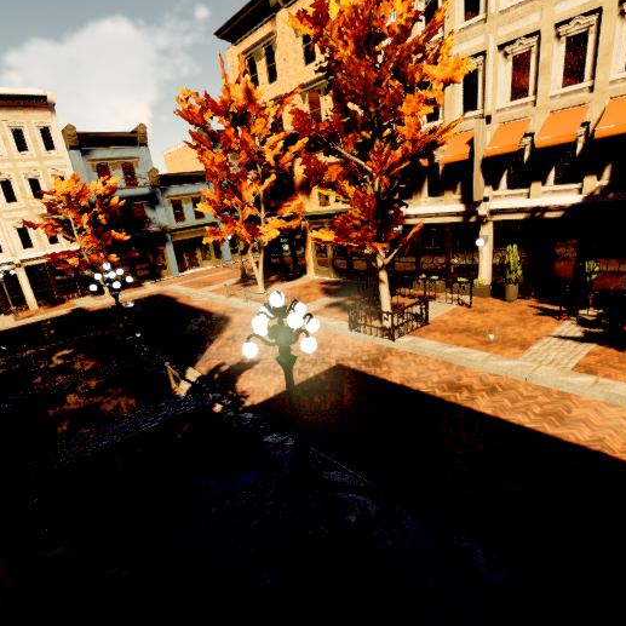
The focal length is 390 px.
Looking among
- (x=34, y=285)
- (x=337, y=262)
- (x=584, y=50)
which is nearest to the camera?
(x=584, y=50)

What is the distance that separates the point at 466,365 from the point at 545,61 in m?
10.5

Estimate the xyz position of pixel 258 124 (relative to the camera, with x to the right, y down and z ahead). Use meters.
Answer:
(-2.61, -8.80, 18.59)

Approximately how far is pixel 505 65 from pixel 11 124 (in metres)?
28.1

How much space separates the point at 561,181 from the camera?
566 inches

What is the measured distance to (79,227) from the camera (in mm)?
25710

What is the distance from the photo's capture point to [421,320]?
14505 millimetres

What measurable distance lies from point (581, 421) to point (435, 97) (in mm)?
9169

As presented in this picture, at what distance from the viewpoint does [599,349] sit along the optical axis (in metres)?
11.1

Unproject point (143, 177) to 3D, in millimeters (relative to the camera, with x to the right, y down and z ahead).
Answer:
(-13173, -10421, 29878)

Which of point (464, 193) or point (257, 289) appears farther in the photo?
point (257, 289)

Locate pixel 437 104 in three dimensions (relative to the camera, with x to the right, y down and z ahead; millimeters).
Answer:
(3490, -5856, 11592)

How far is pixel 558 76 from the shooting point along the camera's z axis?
13678mm

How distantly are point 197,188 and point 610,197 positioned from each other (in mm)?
28354

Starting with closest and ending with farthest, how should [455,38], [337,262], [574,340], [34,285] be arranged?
[574,340]
[455,38]
[337,262]
[34,285]

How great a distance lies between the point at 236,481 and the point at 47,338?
56.4 ft

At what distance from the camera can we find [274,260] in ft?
91.5

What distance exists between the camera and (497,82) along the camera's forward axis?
15.0 metres

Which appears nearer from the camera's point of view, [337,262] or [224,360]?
[224,360]

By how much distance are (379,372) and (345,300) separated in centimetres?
774

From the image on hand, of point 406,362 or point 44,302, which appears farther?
point 44,302

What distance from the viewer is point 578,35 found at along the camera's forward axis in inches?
516

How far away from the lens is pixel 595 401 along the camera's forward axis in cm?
894
